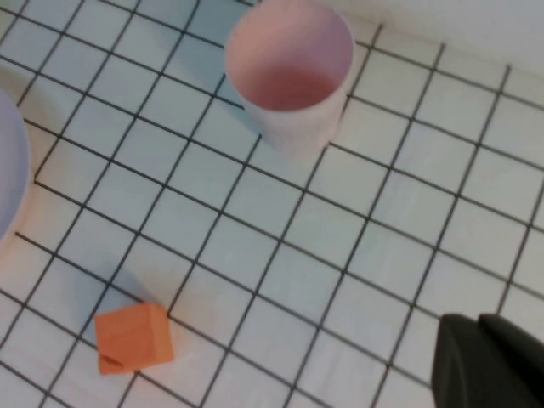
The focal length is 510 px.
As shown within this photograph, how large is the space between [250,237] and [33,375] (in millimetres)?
188

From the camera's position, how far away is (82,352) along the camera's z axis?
15.04 inches

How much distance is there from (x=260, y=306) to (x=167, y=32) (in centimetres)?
25.9

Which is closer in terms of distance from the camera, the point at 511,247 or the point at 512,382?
the point at 512,382

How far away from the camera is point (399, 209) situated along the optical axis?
37.9 cm

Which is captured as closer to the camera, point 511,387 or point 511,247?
point 511,387

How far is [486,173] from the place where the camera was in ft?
1.243

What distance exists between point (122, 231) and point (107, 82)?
0.136 m

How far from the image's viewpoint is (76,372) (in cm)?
37.8

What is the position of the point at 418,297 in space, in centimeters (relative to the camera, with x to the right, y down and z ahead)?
(10.7, 6.2, 36.0)

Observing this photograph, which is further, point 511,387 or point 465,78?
point 465,78

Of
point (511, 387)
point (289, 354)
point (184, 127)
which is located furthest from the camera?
point (184, 127)

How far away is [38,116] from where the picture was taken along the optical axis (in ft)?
1.465

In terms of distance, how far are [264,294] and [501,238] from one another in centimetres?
17.2

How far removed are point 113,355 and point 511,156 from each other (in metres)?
0.316

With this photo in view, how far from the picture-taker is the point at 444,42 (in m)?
0.412

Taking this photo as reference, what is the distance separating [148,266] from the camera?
395 mm

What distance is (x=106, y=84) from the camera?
44.7 centimetres

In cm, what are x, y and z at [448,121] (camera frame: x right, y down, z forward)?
(14.0, -6.8, 39.4)

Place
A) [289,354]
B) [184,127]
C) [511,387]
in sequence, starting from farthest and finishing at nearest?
[184,127] → [289,354] → [511,387]

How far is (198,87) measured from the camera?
1.449 feet

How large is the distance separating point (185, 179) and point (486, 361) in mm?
345

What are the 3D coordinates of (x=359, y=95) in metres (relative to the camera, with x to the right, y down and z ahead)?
(0.076, -0.092, 0.412)
